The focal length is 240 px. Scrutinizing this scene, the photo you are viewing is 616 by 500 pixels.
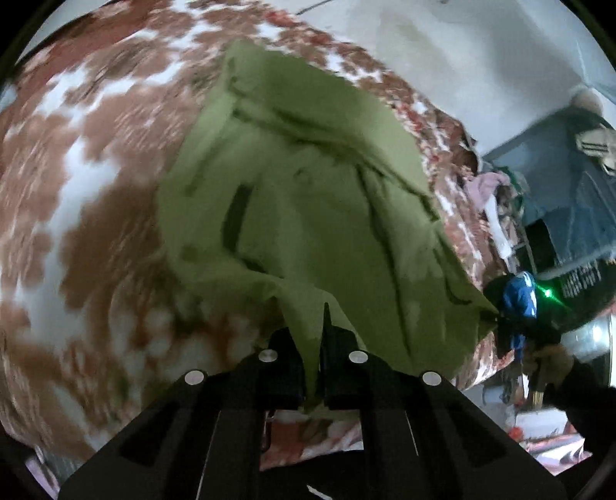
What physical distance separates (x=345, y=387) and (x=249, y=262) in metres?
0.191

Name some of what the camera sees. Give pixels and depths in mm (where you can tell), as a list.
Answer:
- green garment (308, 200): 324 mm
- floral bed (77, 200)

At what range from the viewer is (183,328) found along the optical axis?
0.179 meters

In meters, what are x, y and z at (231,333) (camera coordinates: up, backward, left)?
(-0.074, -0.202, 0.075)

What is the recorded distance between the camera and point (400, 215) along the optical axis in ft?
1.499

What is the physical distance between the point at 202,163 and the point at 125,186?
0.098m

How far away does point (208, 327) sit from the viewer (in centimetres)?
19.2

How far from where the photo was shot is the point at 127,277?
16.6cm

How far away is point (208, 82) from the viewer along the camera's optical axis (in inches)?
12.20

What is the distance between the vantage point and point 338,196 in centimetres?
36.8

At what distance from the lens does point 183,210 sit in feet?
0.712

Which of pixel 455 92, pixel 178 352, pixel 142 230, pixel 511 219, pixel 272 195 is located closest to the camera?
pixel 178 352

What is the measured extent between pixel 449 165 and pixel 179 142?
3.601ft

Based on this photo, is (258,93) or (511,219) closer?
(258,93)

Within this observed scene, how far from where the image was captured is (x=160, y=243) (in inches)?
7.71

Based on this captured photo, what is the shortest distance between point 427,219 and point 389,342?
382 millimetres

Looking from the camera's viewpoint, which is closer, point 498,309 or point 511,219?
point 498,309

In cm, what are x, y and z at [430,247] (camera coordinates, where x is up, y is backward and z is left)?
(1.4, -50.3, -27.5)
